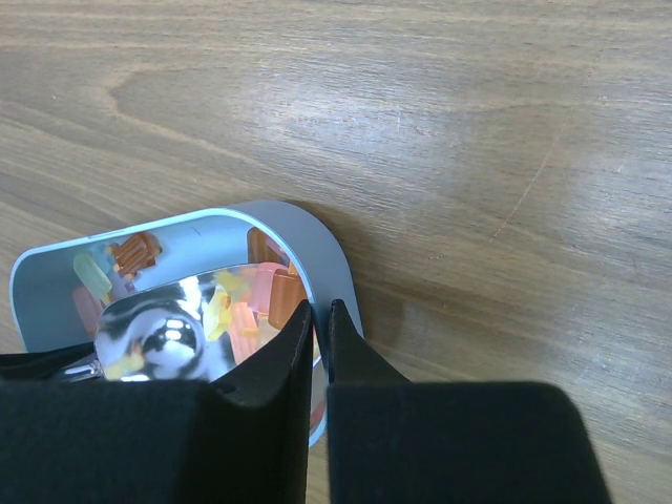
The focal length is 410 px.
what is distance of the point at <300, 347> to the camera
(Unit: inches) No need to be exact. It's about 4 inches away.
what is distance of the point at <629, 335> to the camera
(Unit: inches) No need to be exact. It's about 6 inches away.
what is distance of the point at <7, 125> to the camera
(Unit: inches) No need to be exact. It's about 10 inches away.
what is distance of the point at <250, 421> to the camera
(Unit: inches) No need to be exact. It's about 2 inches away.
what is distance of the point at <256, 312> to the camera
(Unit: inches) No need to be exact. It's about 7 inches away.
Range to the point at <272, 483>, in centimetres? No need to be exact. About 7 centimetres from the camera.
